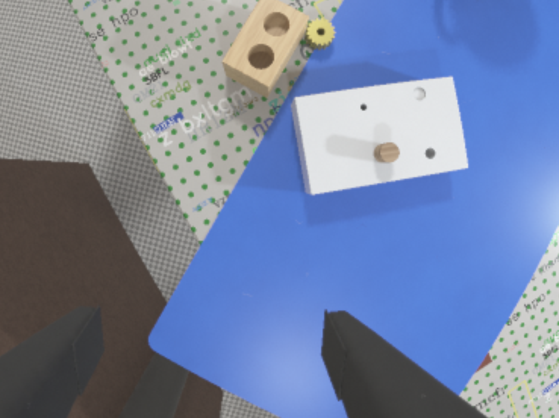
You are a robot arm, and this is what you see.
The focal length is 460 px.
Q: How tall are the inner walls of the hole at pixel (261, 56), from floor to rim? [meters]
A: 0.024
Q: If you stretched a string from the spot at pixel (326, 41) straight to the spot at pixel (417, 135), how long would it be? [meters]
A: 0.111
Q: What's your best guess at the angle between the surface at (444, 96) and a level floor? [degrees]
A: 0
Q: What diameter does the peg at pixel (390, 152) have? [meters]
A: 0.015
